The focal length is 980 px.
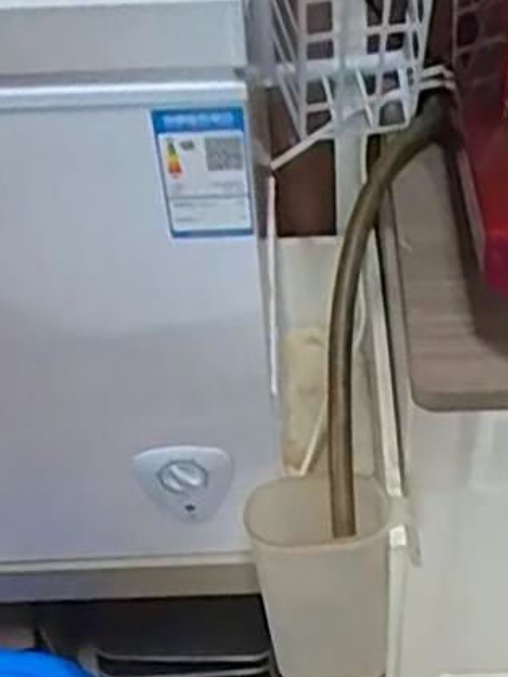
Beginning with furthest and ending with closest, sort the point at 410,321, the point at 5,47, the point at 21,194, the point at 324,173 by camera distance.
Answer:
1. the point at 324,173
2. the point at 410,321
3. the point at 21,194
4. the point at 5,47

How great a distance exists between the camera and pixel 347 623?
0.981 m

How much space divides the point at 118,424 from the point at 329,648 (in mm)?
326

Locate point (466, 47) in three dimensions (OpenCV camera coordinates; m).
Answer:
(0.223, -0.298, 1.061)

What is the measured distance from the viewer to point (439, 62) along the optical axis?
42.02 inches

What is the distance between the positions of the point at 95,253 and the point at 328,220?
1.646 feet

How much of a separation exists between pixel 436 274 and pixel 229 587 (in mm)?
418

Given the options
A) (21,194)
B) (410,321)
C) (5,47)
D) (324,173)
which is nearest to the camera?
(5,47)

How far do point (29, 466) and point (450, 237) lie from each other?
0.473m

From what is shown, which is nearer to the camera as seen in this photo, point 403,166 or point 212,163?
point 212,163

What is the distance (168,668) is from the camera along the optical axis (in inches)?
50.62

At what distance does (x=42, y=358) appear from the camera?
0.904 meters

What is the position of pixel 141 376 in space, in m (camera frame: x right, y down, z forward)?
(-0.102, 0.036, 0.908)

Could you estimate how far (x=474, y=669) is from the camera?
127.3cm

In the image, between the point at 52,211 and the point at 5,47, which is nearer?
the point at 5,47

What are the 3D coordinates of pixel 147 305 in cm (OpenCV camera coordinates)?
(-8.9, -2.6, 85.3)

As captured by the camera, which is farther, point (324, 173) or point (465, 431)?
point (324, 173)

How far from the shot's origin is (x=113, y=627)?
124.5 cm

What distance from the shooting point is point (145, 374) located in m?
0.907

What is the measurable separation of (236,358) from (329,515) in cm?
17.6

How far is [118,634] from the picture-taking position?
1.254 m

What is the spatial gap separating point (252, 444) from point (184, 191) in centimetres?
28.0

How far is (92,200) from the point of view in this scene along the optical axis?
0.783 meters
